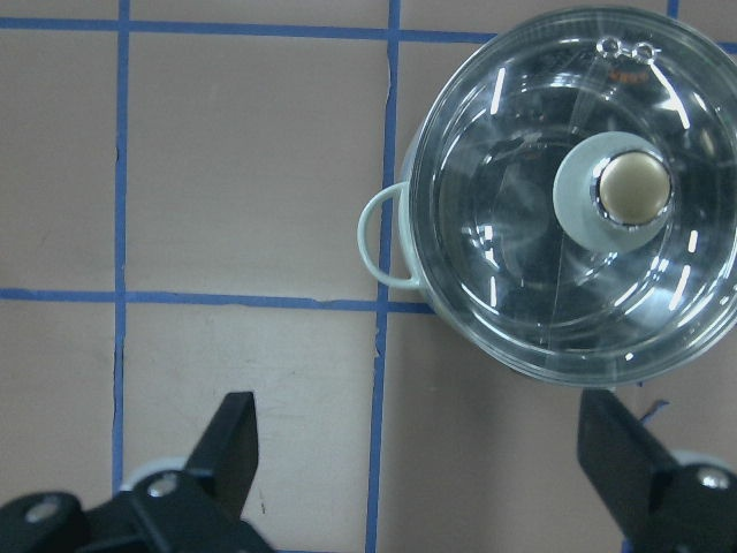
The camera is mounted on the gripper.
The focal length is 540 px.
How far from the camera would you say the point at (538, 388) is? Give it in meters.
0.492 m
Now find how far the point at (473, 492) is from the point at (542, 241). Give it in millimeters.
241 mm
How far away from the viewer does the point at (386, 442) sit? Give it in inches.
19.5 in
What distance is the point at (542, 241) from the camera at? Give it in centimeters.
43.4 cm
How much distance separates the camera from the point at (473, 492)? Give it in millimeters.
498 mm
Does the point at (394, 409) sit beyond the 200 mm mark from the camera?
Yes
